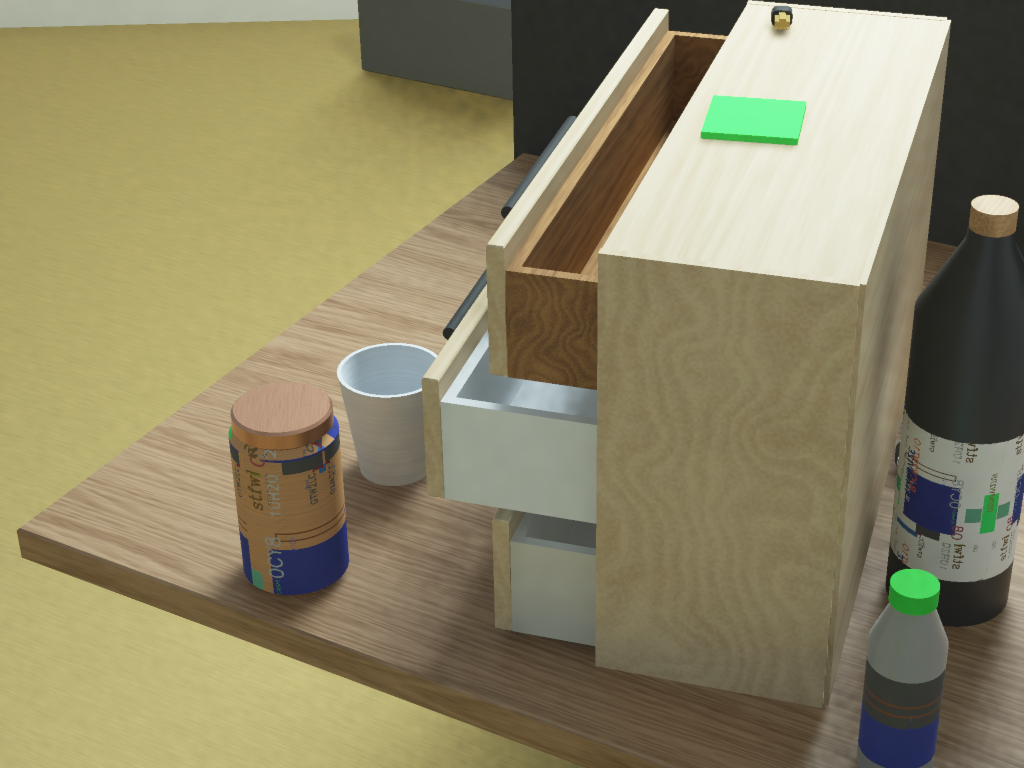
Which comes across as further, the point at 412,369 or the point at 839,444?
the point at 412,369

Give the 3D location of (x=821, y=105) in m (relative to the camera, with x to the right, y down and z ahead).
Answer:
(0.220, -0.198, 1.332)

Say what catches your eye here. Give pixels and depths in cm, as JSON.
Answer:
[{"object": "tile", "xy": [754, 120], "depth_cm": 129.8}, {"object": "plug", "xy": [781, 17], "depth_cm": 145.0}]

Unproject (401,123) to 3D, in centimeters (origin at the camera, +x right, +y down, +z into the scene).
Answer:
(-22.3, -52.7, 378.9)

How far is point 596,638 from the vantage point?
4.244ft

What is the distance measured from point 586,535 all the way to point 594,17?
27.86 inches

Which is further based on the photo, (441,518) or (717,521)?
(441,518)

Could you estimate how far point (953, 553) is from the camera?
1.304 meters

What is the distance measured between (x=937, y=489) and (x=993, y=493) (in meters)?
0.037

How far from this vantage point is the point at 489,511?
147.0 cm

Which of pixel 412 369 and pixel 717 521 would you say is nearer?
pixel 717 521

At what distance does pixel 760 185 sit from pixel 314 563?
1.397 ft

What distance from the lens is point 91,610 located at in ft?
7.996

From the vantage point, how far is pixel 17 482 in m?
2.697

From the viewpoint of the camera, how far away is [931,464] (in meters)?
1.279

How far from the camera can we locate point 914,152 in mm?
1308

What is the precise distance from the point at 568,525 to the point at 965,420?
32.0 centimetres

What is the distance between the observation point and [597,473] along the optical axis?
1.223m
